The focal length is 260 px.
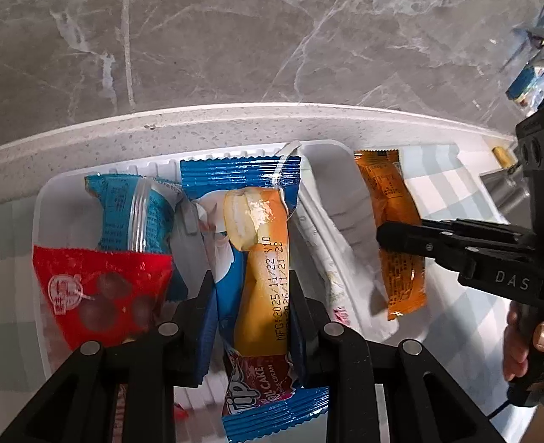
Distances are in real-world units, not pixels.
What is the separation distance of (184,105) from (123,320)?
0.564 ft

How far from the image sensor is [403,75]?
0.25 m

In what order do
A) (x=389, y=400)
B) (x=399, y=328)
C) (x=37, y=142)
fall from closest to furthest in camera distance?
1. (x=389, y=400)
2. (x=37, y=142)
3. (x=399, y=328)

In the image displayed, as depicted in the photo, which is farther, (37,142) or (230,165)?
(37,142)

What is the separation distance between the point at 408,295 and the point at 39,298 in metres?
0.27

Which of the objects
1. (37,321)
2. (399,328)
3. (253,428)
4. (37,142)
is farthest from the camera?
(399,328)

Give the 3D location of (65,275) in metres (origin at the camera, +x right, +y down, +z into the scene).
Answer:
(-0.107, 0.029, 0.104)

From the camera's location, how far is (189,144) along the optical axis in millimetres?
216

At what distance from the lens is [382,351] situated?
0.07 meters

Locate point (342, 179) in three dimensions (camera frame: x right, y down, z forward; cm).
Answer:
(7.8, -4.6, 28.3)

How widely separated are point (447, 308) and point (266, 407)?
284 mm

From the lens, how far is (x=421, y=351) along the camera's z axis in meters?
0.07

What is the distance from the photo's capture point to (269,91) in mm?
221

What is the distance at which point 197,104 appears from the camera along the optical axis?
20.2cm

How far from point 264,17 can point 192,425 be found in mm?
302

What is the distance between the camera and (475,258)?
129 mm

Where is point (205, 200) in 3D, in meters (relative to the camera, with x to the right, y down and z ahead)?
(-0.028, -0.009, 0.109)

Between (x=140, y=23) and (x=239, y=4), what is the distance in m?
0.07

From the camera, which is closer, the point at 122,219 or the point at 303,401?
the point at 303,401

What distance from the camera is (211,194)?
0.11 m

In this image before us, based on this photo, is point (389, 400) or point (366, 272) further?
point (366, 272)

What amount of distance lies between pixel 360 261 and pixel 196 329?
0.519ft

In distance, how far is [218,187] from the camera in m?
0.11
